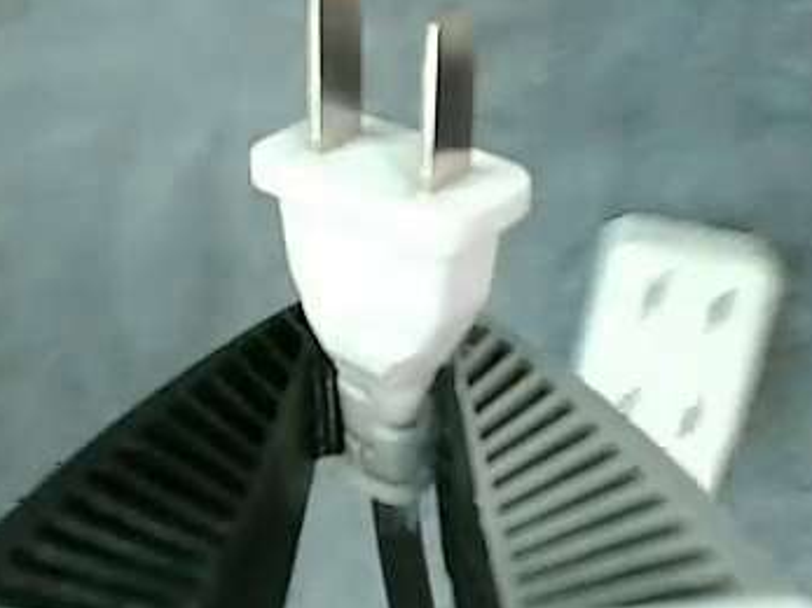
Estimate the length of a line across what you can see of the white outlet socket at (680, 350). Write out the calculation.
Physical span ≈ 3.2 cm
Opposite edges: (580, 323), (759, 371)
Span in the image = √((759 − 580)² + (371 − 323)²) = 185 px
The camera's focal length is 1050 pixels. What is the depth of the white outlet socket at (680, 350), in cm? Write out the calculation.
Depth = focal length × physical span ÷ span in the image = 1050 × 3.2 ÷ 185 = 18.2 cm
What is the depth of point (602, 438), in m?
0.103
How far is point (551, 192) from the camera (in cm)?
20.5
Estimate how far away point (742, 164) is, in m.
0.199
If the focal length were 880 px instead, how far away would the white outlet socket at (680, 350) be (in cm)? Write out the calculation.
Depth = focal length × physical span ÷ span in the image = 880 × 3.2 ÷ 185 = 15.2 cm
